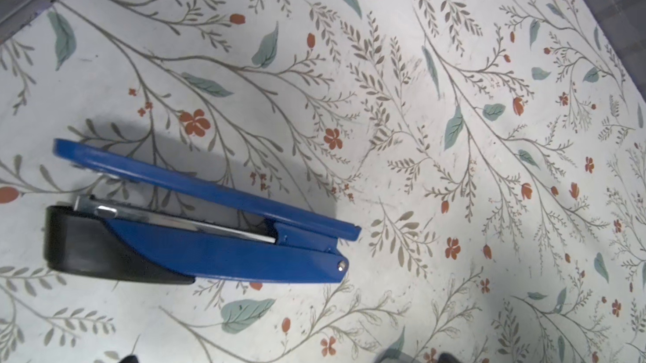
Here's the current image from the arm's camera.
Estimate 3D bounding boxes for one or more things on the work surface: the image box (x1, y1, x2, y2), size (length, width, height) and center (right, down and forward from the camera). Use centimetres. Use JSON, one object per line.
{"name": "blue stapler", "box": [44, 140, 361, 284], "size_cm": [14.3, 4.9, 3.6], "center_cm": [-5.4, 2.7, 14.7]}

